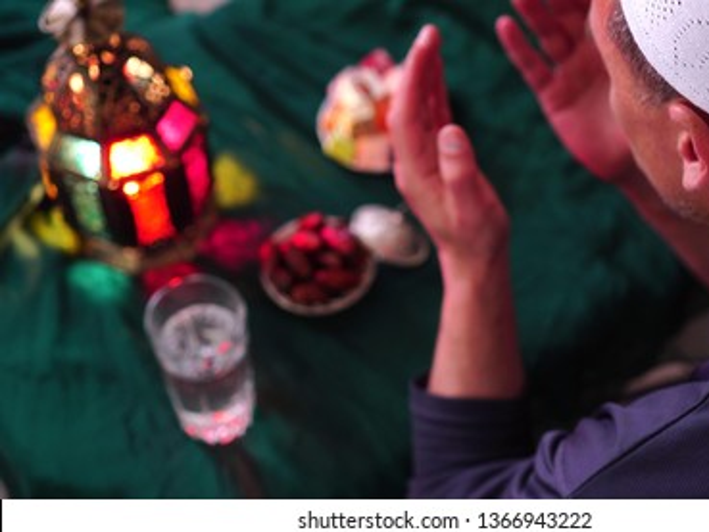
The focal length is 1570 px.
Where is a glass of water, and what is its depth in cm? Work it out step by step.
Location: (204, 356)
Edge pixels: (185, 277), (225, 442)
Size in pixels = sqrt((225 - 185)^2 + (442 - 277)^2) = 170 px
Physical size ≈ 12.0 cm
Depth = focal length * physical size / size in pixels = 1570 * 12.0 / 170 = 110.8 cm
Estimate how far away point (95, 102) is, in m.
0.910
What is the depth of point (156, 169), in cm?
92.9
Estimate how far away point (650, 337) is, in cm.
124.6
